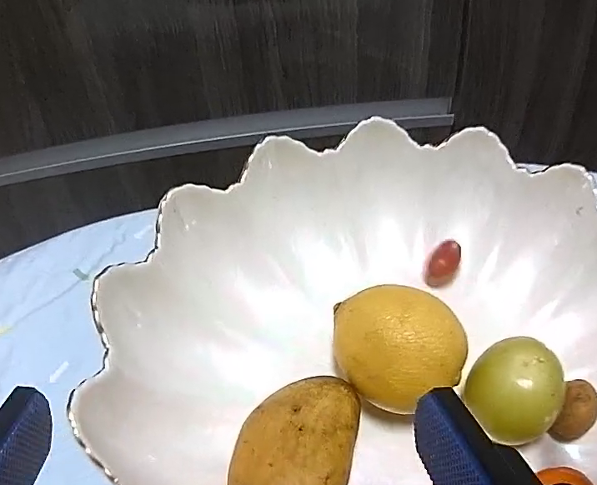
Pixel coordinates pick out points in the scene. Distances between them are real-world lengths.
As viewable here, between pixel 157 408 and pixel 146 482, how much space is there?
39mm

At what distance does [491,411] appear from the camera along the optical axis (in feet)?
0.661

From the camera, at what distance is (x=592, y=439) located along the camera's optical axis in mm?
210

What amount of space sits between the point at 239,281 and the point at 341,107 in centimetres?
33.0

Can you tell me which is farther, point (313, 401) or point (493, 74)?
point (493, 74)

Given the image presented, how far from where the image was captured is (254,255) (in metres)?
0.273

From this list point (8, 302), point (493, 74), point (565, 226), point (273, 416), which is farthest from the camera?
point (493, 74)

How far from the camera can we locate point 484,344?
0.860 ft

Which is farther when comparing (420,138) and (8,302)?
(420,138)

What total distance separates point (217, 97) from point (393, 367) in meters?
0.388

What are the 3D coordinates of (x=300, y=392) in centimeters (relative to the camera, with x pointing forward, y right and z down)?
(21.0, 0.2, 6.3)

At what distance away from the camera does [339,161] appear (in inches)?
11.43

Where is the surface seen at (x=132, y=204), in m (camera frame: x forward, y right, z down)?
(0.574, -0.192, -0.045)

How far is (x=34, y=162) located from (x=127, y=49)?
0.572 feet

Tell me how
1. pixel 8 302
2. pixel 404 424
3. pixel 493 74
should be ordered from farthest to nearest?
pixel 493 74 > pixel 8 302 > pixel 404 424

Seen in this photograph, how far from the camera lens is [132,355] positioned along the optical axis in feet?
0.681

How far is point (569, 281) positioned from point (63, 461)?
0.930 ft

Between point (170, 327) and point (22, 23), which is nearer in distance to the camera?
point (170, 327)

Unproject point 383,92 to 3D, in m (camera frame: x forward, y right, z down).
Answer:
(0.536, 0.095, -0.161)

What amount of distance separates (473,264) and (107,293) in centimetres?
20.1

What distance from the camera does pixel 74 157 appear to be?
20.49 inches

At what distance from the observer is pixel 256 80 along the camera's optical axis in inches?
19.87

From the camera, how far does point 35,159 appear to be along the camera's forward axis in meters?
0.515
